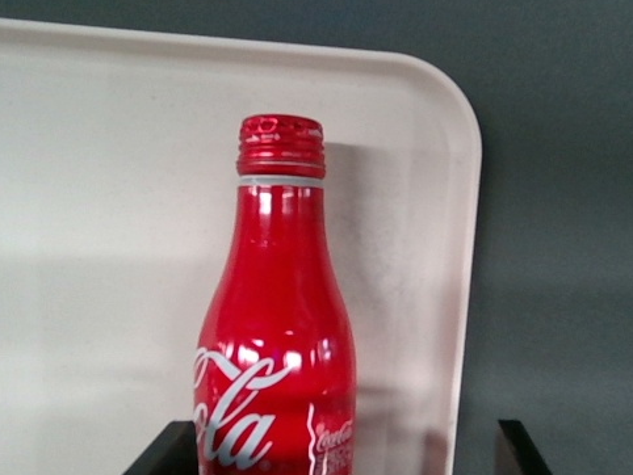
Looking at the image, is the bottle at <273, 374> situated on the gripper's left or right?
Left

